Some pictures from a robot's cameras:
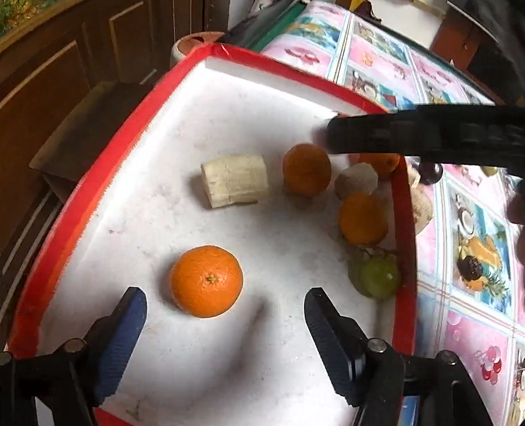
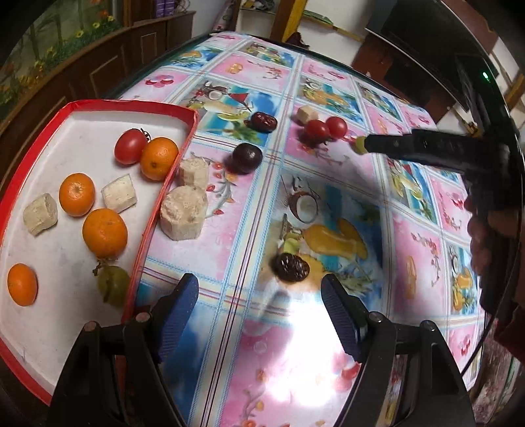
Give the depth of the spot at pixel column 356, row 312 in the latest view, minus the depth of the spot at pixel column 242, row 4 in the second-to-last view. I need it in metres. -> -1.23 m
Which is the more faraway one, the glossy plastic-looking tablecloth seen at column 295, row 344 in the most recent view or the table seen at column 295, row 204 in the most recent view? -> the table
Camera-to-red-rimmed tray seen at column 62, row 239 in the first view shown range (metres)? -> 0.11 m
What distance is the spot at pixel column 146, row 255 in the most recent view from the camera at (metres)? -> 0.12 m
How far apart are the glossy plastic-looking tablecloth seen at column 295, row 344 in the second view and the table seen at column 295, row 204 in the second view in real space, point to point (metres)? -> 0.12 m
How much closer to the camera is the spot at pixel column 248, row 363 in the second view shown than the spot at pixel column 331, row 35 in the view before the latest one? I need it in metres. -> 0.25 m
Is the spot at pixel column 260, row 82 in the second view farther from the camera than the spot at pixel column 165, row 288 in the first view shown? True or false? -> true
